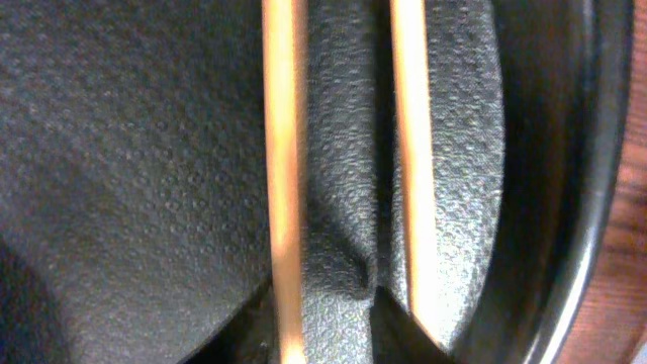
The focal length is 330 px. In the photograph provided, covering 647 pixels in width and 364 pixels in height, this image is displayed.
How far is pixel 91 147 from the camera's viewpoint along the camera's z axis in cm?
7.7

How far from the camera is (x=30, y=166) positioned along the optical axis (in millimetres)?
76

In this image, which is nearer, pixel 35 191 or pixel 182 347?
pixel 35 191

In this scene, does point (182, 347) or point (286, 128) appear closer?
point (286, 128)

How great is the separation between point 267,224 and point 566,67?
82mm

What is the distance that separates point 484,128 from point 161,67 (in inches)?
3.23

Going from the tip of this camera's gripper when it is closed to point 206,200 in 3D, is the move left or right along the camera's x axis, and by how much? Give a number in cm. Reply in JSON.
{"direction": "left", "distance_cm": 2.9}

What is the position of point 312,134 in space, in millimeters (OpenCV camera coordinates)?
(-2, -12, 83)

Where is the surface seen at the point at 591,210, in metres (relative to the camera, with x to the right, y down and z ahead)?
(0.067, 0.007, 0.080)

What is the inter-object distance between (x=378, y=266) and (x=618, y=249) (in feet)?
0.294

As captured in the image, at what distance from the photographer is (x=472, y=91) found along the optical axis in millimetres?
84

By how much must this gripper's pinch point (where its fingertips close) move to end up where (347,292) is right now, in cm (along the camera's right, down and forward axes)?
(0.8, 0.0, 0.6)

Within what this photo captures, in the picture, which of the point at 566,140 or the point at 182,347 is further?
the point at 182,347

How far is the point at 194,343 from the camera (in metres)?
0.100

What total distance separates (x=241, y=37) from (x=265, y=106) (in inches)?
0.63

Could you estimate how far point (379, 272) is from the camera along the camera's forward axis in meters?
0.100

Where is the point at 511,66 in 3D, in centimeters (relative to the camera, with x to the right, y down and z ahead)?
(4.8, -2.9, 8.2)

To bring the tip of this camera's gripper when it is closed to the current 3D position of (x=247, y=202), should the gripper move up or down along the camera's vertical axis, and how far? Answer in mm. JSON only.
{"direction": "up", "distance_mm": 29}

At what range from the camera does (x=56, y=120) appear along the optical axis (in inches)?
2.90

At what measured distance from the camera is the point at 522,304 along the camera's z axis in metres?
0.098

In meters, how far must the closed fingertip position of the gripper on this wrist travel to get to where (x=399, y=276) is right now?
0.026

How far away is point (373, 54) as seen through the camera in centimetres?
7.9

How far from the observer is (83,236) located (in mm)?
84

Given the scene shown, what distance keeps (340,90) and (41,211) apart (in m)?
0.079

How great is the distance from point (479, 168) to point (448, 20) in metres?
0.040
